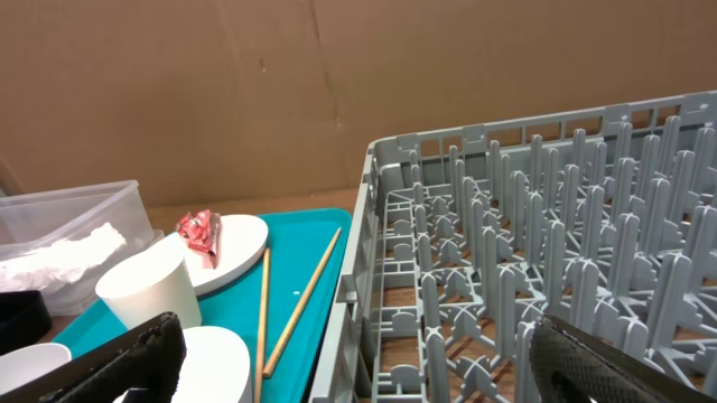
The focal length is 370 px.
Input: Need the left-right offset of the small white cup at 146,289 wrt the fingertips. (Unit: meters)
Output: left 0.182
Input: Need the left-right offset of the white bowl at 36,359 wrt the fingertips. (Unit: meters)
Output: left 0.291
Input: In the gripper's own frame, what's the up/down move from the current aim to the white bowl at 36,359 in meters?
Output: down 0.198
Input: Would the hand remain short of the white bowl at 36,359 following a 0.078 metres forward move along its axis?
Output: Yes.
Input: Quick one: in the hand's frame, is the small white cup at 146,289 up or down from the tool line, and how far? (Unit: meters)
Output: down 0.129
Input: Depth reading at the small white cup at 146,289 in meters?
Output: 0.312
